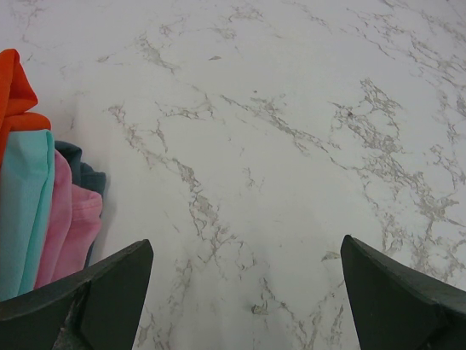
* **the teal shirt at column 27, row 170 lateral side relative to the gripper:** left
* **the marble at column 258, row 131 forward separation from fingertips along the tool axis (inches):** 5.9
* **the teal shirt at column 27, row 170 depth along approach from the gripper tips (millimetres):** 47
